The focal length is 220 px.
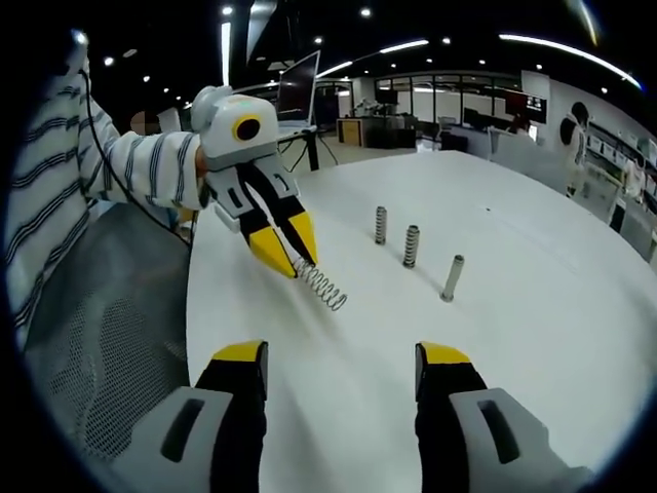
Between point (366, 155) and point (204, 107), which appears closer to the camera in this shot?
point (204, 107)

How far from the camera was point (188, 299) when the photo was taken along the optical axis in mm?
254

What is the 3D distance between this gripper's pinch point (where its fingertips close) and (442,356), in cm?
6.2

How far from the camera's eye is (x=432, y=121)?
4496mm

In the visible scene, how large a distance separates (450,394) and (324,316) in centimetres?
17.6

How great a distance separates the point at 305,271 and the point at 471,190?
52.5cm

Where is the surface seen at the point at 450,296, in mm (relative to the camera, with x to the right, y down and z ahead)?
(128, 51, 220)

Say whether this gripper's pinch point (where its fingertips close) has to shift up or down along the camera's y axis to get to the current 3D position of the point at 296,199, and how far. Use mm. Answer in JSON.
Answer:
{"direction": "up", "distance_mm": 110}

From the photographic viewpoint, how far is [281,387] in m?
0.161

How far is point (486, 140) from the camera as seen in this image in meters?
3.147

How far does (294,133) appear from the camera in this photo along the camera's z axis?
20.47 inches

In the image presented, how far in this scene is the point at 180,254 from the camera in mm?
329

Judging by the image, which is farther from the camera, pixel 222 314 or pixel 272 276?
pixel 272 276

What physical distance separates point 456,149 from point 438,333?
481.8cm

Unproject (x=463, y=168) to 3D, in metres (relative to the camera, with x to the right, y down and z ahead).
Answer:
(0.463, -0.302, 0.661)

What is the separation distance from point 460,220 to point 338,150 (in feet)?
15.327

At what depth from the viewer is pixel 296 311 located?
0.233 metres

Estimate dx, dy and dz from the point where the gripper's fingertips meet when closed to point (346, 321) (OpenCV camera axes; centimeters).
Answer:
(0.6, 1.1, 9.2)

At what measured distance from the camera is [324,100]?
4883mm

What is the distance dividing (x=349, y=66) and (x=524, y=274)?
22.657 feet

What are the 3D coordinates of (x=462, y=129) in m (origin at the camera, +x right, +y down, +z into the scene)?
(2.692, -2.612, 3.577)

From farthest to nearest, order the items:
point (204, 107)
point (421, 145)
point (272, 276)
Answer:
1. point (421, 145)
2. point (272, 276)
3. point (204, 107)

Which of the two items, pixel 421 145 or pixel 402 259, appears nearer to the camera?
pixel 402 259

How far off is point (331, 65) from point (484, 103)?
4240mm

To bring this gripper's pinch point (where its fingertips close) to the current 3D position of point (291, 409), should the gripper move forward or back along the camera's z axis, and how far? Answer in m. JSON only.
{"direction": "forward", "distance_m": 0.019}

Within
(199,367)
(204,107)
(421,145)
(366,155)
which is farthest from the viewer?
(421,145)

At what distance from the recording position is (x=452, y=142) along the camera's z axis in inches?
146.96
